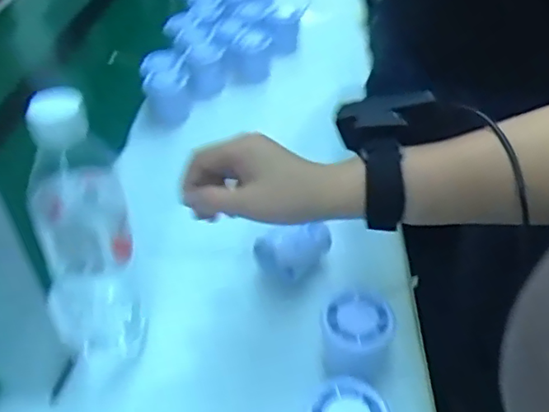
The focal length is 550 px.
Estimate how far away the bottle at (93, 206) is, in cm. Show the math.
Edges: (55, 87), (108, 352)
Physical size ≈ 20.1 cm
Apparent size = √((108 − 55)² + (352 − 87)²) = 270 px
Depth = focal length × physical size / apparent size = 550 × 20.1 / 270 = 40.9 cm
